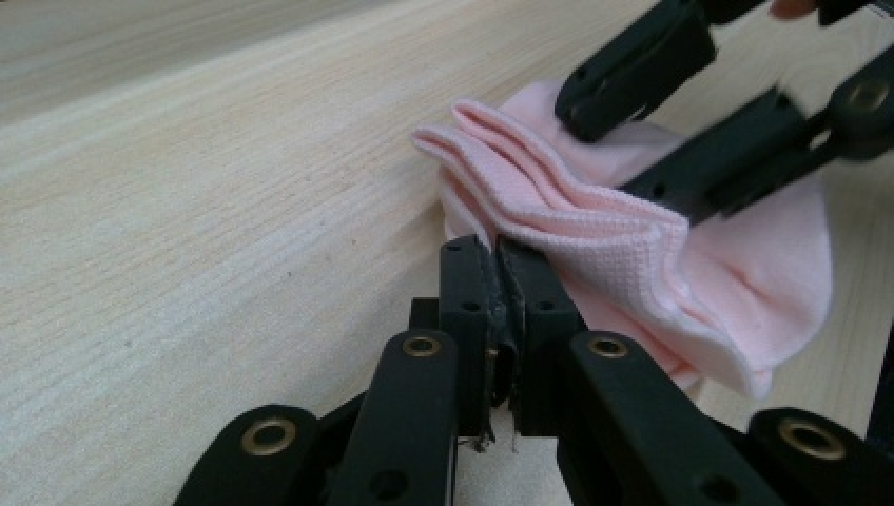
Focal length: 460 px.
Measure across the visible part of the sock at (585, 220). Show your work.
True span: about 8.6 cm
Edges: (439, 165), (828, 312)
Span in the image = sqrt((828 - 439)^2 + (312 - 165)^2) = 416 px
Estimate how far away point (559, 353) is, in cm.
6.7
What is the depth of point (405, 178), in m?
0.131
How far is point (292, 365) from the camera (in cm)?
9.7
